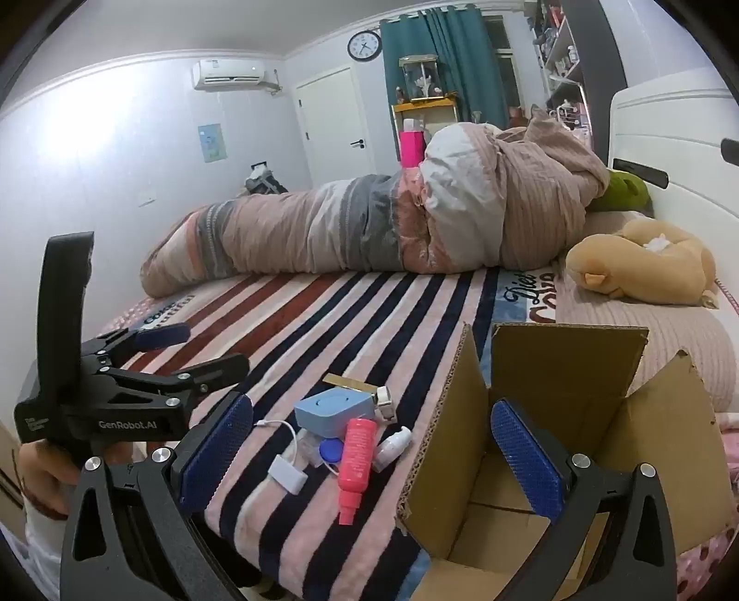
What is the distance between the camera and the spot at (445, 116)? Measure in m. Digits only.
2.19
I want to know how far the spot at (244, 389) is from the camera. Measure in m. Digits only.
0.44
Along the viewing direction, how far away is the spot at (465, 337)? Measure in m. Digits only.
0.19
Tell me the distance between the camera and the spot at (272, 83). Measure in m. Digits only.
2.41
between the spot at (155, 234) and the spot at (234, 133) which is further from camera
spot at (234, 133)
